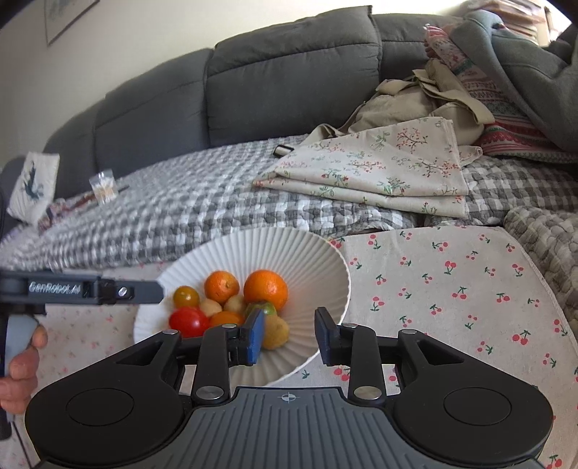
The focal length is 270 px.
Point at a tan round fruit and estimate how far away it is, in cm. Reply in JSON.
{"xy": [275, 336], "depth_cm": 20.2}
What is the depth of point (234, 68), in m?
0.744
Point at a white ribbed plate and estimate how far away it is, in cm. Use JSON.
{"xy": [314, 269], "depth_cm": 26.7}
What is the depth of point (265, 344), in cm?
20.4
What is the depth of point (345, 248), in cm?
30.4
